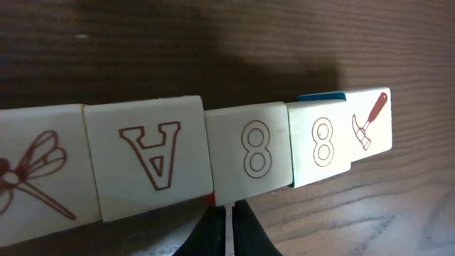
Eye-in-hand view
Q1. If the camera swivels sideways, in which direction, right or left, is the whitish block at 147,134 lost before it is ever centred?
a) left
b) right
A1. b

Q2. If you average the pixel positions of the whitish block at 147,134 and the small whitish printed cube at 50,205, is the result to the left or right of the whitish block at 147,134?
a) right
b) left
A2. b

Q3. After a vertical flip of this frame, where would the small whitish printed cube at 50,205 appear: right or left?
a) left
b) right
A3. a

